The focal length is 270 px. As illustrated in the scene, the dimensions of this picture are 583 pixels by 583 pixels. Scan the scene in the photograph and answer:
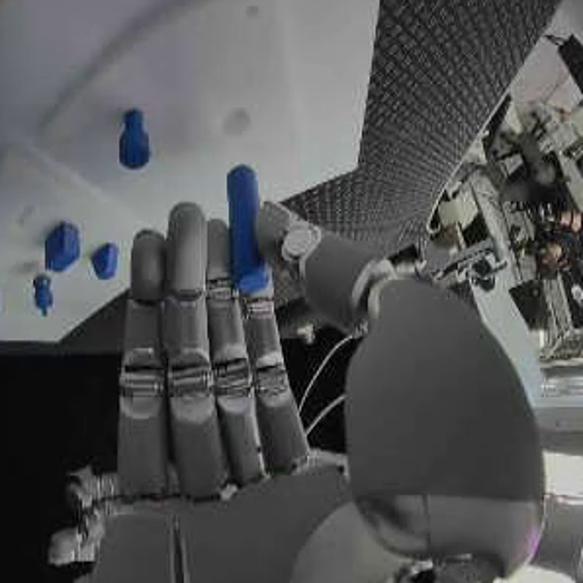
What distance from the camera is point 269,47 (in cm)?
10.1

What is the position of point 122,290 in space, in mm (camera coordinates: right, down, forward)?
(-175, -3, 242)

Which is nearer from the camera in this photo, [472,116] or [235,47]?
[235,47]

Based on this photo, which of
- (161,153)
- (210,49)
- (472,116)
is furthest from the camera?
(472,116)

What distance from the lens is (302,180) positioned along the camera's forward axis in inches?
8.27

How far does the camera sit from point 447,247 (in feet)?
4.401

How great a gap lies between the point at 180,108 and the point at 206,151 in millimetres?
32

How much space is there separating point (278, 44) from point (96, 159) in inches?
3.88

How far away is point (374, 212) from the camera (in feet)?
1.098

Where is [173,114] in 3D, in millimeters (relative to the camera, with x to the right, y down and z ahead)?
(-57, -68, 110)

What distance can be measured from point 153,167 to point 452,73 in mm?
204

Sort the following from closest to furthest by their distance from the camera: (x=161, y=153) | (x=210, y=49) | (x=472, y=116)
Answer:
(x=210, y=49) < (x=161, y=153) < (x=472, y=116)

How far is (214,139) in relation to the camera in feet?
0.446

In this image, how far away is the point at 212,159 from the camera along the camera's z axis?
0.148 m

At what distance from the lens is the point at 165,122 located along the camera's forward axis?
0.366ft

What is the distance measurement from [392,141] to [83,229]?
0.242 metres

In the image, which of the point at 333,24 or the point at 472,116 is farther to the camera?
the point at 472,116

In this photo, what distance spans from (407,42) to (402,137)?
0.092 meters

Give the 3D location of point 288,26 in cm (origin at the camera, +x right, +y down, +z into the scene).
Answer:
(-0.3, -9.3, 9.4)

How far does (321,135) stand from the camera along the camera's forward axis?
0.170m

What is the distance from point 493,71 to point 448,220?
1316 mm

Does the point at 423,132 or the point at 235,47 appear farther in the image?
the point at 423,132

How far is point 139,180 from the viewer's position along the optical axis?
0.135 m
